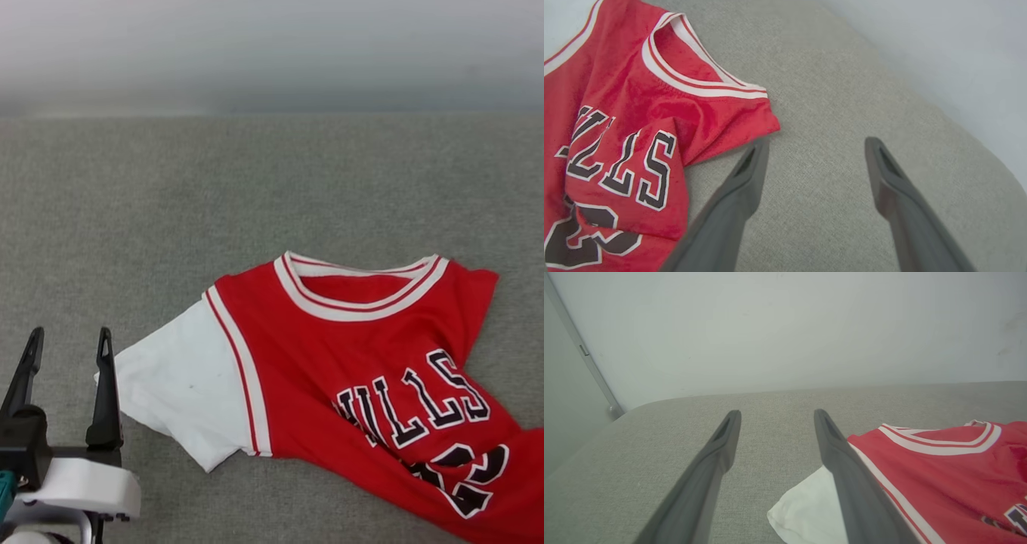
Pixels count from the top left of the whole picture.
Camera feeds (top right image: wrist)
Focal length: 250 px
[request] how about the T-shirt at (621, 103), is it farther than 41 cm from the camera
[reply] no
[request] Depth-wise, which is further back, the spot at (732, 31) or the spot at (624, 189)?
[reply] the spot at (732, 31)
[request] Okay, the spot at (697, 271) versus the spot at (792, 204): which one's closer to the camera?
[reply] the spot at (697, 271)
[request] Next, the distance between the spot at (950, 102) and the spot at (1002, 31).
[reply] about 18.9 cm
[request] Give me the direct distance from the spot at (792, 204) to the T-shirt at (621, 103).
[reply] about 19.8 cm
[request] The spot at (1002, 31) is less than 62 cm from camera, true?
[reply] yes
